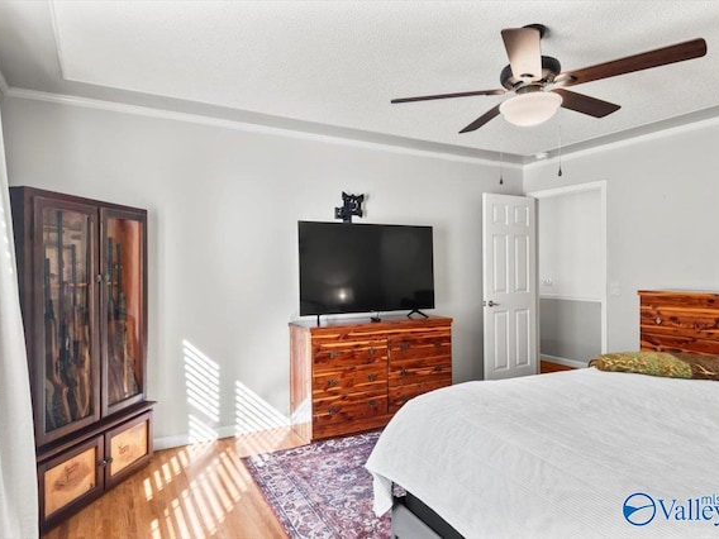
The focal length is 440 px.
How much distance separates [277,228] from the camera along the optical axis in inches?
145

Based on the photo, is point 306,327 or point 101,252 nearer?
point 101,252

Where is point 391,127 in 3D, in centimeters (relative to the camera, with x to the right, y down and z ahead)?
(26, -116, 358)

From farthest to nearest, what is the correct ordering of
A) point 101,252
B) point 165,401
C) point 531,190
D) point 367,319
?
point 531,190 → point 367,319 → point 165,401 → point 101,252

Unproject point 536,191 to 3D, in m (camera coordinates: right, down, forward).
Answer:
(1.98, -0.87, 4.98)

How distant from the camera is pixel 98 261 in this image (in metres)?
2.63

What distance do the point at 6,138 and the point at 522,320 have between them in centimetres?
472

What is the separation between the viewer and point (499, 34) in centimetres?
217

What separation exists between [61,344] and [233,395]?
140cm

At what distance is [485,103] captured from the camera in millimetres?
3107

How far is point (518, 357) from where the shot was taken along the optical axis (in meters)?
4.72

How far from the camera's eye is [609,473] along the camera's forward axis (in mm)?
1322

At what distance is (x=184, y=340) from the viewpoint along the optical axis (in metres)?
3.31

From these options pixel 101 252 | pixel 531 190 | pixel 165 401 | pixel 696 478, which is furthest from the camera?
pixel 531 190

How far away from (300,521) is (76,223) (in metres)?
2.07

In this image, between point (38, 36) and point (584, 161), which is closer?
point (38, 36)

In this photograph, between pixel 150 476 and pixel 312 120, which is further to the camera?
pixel 312 120

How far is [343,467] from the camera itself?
2.90 metres

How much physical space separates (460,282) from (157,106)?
128 inches

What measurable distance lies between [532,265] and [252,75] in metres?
3.58

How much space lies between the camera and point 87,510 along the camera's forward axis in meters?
2.40

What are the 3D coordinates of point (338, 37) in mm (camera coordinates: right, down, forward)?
(-103, -1135, 2145)

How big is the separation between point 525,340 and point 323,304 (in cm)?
246
